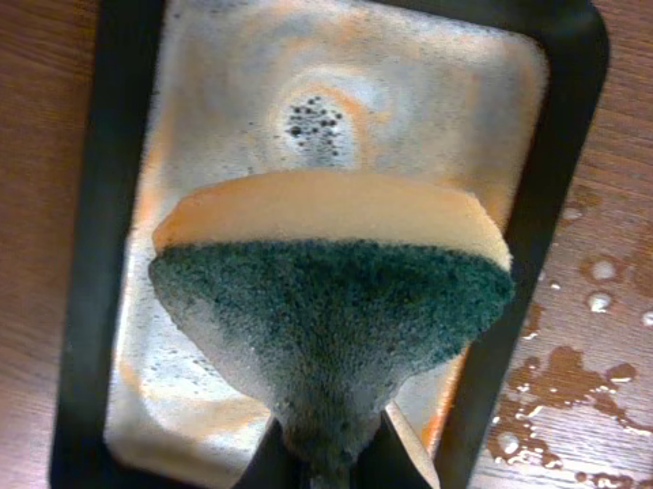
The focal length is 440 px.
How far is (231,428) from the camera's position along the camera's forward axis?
238mm

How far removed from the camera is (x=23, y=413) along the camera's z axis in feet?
0.836

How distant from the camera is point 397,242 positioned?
6.2cm

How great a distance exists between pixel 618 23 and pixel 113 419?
1.045 ft

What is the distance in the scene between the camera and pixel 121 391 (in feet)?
0.789

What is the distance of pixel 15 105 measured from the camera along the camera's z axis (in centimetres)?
22.5

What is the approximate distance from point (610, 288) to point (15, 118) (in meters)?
0.309

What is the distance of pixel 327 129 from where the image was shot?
206 mm

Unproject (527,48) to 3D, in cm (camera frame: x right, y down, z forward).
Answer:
(8.9, -8.8, 19.4)

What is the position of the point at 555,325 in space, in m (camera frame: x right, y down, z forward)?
(0.114, 0.040, 0.216)

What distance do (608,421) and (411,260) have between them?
0.746 ft

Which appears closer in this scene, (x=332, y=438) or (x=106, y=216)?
(x=332, y=438)

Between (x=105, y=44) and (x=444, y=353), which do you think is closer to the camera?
(x=444, y=353)

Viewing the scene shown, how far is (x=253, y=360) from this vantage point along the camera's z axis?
0.070 metres

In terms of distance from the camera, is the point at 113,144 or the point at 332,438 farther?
the point at 113,144

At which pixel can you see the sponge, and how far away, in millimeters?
(328,291), 63 millimeters

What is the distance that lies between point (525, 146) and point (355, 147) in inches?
3.11

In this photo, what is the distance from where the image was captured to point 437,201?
0.233 feet
